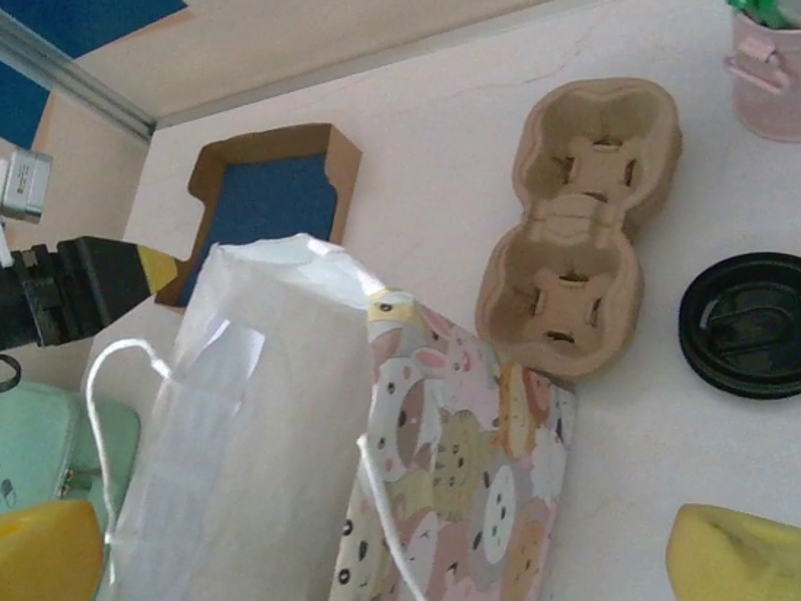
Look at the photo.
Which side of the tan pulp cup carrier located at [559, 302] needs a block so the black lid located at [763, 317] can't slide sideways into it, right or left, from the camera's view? Right.
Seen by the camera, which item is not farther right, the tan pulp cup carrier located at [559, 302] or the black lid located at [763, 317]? The tan pulp cup carrier.
